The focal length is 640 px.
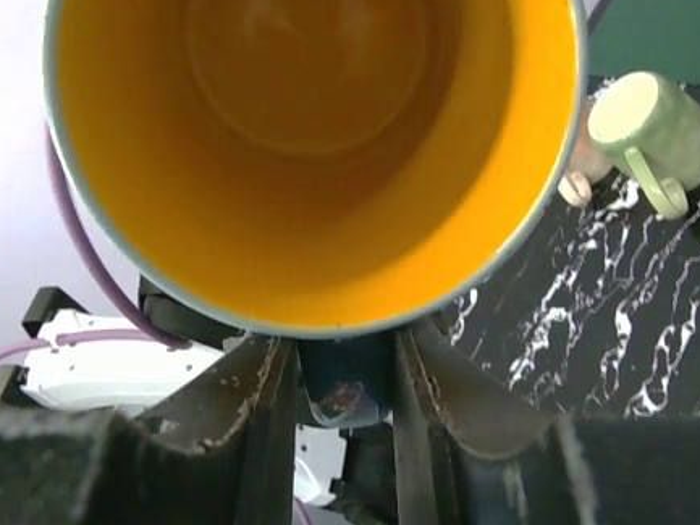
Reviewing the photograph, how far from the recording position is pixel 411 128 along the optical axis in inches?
5.63

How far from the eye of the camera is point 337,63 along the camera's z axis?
141mm

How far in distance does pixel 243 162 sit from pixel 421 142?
39 mm

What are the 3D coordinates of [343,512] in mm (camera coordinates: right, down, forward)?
(-6, 218, 565)

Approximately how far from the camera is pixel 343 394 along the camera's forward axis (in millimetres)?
128

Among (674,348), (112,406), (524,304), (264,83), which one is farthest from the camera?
(524,304)

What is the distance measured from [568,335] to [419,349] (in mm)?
543

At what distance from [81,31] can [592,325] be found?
22.58 inches

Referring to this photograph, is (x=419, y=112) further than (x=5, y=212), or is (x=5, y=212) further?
(x=5, y=212)

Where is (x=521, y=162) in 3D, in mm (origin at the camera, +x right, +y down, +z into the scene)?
(29, -17, 106)

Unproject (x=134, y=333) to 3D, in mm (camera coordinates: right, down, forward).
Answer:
(-140, 46, 414)

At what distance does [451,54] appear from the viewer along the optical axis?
134 millimetres

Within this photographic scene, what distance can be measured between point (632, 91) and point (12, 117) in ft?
2.086

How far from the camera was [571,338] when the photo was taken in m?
0.604

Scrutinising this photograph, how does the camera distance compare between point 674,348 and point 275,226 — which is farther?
point 674,348

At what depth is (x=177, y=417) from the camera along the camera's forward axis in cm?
7.8

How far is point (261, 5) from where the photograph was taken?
0.134m

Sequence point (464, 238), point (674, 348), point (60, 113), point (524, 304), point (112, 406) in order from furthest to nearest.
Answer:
1. point (524, 304)
2. point (674, 348)
3. point (112, 406)
4. point (464, 238)
5. point (60, 113)

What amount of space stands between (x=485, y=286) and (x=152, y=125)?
66.5cm

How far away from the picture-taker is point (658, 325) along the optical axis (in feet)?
1.740

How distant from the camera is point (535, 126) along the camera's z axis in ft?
0.342

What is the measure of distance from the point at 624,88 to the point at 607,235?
14.5cm

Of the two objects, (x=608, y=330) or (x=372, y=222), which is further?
(x=608, y=330)
